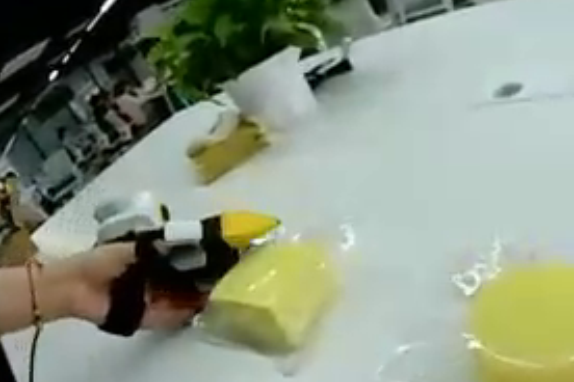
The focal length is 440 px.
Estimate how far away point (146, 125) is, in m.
5.271
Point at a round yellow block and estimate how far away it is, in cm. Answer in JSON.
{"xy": [539, 337], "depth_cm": 17.4}
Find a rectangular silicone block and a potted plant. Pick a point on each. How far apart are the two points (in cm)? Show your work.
Rectangular silicone block: at (275, 295), depth: about 30.9 cm
Potted plant: at (250, 42), depth: about 70.5 cm
Gap across the image: about 37.6 cm
Depth gap = 70.5 - 30.9 = 39.6 cm
Distance = sqrt(gap across the image^2 + depth gap^2) = sqrt(37.6^2 + 39.6^2) = 54.6 cm
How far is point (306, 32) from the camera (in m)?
0.714
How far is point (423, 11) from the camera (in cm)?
306.6
